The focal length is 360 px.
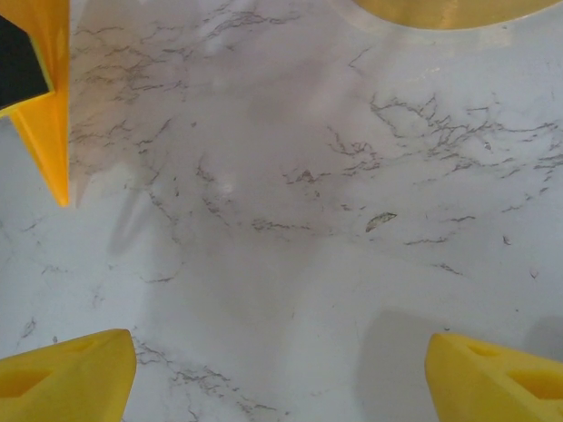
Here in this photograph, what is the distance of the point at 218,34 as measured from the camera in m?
0.23

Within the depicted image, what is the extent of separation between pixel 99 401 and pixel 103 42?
28.8 centimetres

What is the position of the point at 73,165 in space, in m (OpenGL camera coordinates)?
(-0.149, 0.032, -0.252)

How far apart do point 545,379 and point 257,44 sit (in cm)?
21.0

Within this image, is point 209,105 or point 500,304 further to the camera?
point 209,105

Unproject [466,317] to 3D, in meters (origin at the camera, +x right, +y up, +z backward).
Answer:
(0.071, -0.041, -0.136)

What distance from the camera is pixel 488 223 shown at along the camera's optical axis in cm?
14.2

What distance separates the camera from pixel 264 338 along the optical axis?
16.4 cm

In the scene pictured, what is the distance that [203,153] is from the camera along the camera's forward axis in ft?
0.69

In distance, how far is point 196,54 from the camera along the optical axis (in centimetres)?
23.5

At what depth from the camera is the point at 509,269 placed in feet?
0.44

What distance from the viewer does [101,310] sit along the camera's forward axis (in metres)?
0.20

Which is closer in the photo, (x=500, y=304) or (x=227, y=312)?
(x=500, y=304)

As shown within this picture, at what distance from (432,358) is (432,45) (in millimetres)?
148

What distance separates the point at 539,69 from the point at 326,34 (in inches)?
4.11

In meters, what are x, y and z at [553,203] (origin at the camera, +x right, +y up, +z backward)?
(0.104, 0.003, -0.136)

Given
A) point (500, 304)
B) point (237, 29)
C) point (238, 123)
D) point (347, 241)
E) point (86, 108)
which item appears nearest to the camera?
point (500, 304)

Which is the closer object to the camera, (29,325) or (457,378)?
(457,378)

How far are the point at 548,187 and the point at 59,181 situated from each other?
265mm

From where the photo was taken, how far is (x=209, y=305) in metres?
0.18

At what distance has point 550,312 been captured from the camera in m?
0.13

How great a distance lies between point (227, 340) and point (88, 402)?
10.1cm

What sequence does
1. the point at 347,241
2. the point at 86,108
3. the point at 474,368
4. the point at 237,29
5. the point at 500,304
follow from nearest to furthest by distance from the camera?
1. the point at 474,368
2. the point at 500,304
3. the point at 347,241
4. the point at 237,29
5. the point at 86,108
